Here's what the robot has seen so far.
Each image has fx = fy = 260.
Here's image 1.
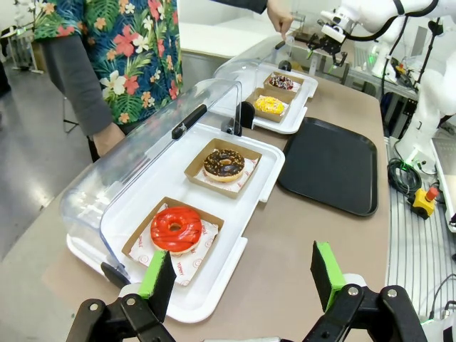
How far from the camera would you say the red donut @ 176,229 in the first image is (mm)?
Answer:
460
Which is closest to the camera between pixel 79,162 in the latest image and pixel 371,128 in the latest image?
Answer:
pixel 371,128 in the latest image
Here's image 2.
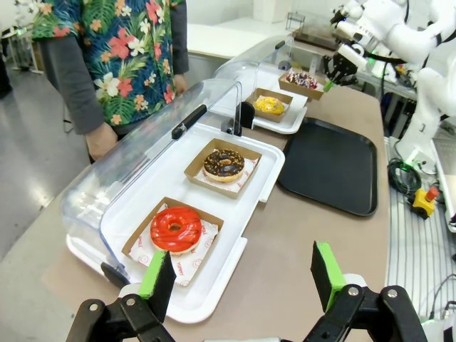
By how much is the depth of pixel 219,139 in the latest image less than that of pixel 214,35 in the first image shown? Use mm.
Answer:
844
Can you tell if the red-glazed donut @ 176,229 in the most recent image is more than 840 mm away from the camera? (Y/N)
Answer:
N
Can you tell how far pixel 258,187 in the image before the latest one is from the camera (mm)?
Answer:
569
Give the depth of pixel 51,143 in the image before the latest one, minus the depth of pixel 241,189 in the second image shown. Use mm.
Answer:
1351
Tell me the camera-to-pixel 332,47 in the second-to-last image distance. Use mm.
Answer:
764
